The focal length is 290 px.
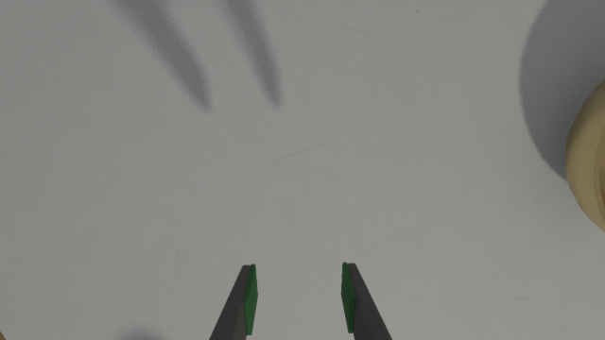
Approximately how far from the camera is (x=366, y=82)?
16.4 cm

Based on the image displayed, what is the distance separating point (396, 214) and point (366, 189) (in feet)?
0.086

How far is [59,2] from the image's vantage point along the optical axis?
14.8cm

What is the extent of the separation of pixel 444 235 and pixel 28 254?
0.841 ft

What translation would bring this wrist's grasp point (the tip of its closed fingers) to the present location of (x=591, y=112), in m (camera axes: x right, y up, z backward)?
(0.143, 0.070, -0.031)

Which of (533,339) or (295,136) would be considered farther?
(533,339)

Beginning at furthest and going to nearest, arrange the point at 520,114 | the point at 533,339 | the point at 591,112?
the point at 533,339
the point at 520,114
the point at 591,112

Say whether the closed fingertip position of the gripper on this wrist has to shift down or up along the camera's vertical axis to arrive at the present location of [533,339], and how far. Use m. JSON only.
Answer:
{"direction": "down", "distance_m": 0.080}

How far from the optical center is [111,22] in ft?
0.495

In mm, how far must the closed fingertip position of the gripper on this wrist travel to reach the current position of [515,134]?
158

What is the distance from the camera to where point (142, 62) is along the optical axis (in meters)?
0.156

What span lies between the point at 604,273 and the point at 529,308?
0.055 meters

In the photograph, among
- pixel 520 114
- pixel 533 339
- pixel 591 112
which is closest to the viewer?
pixel 591 112

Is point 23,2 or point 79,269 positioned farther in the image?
point 79,269

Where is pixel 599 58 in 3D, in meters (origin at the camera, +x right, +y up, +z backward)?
(0.172, 0.065, -0.169)

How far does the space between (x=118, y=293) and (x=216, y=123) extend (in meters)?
0.126

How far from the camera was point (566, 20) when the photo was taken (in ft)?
0.535

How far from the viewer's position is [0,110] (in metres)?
0.157

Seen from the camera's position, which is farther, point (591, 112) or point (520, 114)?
point (520, 114)

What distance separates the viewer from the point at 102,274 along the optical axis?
0.593 feet

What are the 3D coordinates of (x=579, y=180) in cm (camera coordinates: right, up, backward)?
(14.2, -0.6, -14.9)

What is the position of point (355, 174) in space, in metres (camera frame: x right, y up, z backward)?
(0.032, -0.003, -0.176)

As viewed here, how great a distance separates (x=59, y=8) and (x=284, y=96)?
12.2 cm

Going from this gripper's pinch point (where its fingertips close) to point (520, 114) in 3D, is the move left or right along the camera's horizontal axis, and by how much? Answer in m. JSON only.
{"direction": "right", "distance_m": 0.131}

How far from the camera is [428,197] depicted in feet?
0.596

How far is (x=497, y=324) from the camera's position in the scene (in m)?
0.205

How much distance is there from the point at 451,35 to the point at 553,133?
8.9 centimetres
